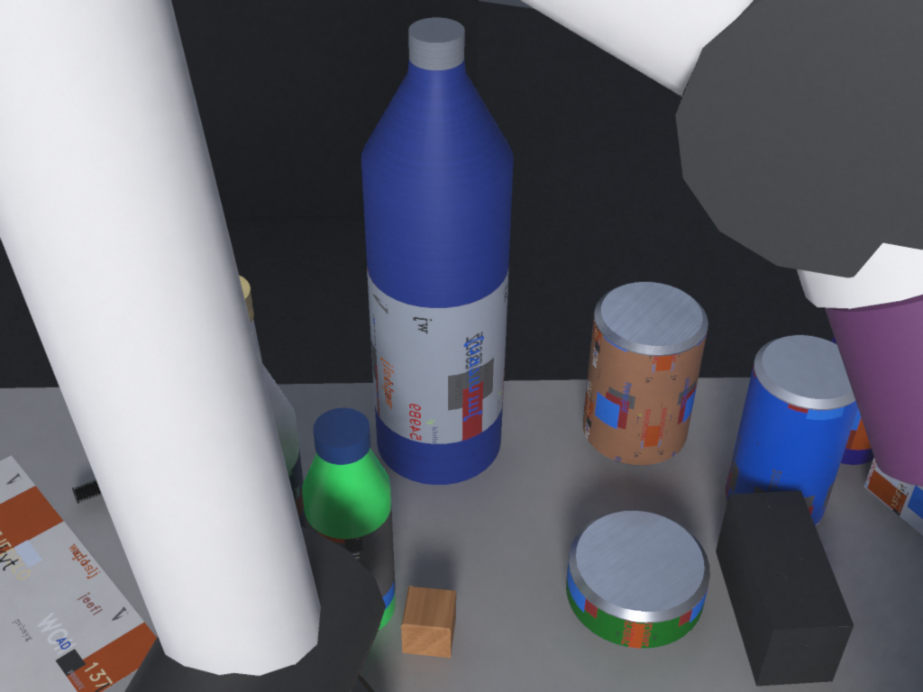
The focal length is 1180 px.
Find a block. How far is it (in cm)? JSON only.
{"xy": [428, 622], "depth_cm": 68.0}
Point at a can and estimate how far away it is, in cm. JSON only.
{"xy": [794, 422], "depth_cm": 69.9}
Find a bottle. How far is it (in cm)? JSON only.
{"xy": [437, 265], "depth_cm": 67.7}
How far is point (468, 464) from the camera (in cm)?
79.3
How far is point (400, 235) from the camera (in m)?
0.669
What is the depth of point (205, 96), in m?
2.180
